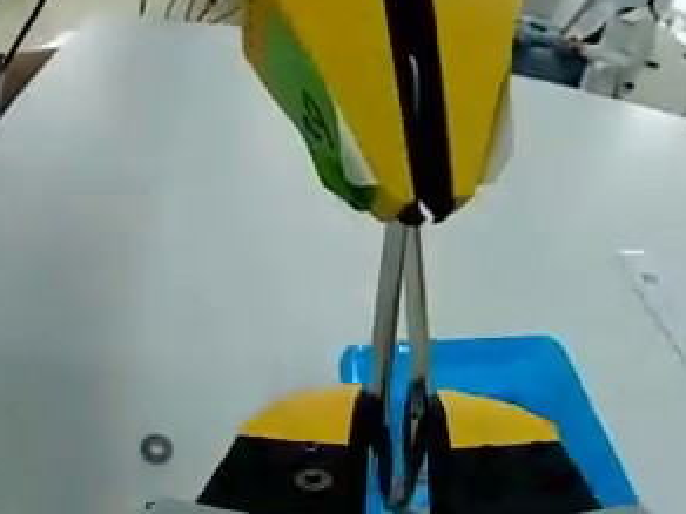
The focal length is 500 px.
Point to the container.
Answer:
(468, 381)

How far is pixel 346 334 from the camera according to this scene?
0.303 metres

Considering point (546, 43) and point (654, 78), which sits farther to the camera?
point (654, 78)

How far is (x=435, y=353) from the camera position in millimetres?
242

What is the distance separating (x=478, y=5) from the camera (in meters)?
0.073

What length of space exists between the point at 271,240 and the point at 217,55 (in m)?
0.334

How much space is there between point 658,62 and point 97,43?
3.281 metres

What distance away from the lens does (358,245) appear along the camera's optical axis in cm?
36.6

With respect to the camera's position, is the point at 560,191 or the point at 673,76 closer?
the point at 560,191

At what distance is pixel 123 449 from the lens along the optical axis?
8.50 inches

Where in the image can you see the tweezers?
(388, 313)

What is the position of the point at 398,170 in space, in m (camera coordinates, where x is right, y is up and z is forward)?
(0.007, 0.012, 0.066)

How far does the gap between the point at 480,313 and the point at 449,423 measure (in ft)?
0.840

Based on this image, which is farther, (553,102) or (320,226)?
(553,102)

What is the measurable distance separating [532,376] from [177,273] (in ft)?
0.731

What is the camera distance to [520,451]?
83 mm

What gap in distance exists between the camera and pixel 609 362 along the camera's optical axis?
32.1 cm

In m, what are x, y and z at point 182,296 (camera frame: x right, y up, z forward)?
(-0.099, -0.027, 0.296)

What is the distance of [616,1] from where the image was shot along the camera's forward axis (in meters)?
1.847
